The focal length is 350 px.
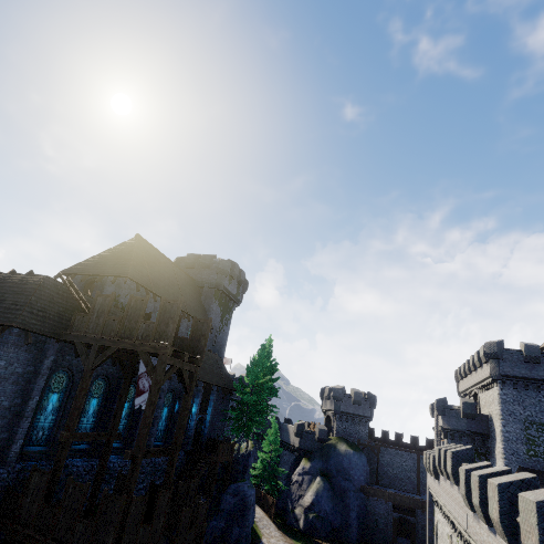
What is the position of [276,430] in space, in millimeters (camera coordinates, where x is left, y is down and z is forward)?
(-433, 21909, 48689)

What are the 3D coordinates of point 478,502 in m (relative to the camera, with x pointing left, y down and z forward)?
(-8.50, 9.63, 15.30)

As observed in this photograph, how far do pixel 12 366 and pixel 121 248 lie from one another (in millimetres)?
16319

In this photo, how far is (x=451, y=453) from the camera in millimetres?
21918

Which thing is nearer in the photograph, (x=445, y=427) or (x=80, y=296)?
(x=80, y=296)

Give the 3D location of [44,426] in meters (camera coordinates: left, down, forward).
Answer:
(11.69, 7.92, 17.30)

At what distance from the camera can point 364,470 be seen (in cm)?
4671

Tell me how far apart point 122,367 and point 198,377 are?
43.1 feet

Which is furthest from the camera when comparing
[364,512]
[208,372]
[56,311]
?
[364,512]

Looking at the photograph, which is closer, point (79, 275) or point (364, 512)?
point (79, 275)

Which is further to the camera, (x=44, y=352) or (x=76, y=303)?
(x=76, y=303)

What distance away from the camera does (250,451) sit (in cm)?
3835

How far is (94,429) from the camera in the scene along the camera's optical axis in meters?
20.4

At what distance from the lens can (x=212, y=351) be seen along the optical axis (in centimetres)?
4103

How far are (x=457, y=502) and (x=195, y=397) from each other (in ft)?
67.8

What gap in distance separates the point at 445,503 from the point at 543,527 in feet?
68.2

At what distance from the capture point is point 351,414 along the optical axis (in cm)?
5208

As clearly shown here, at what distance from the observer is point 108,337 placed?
16.2 meters

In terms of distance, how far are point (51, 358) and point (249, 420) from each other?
22.2 m

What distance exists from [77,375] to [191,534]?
10318mm

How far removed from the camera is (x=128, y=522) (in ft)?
43.0

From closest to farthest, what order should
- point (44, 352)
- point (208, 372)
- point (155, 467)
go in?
1. point (44, 352)
2. point (155, 467)
3. point (208, 372)

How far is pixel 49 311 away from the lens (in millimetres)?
17544
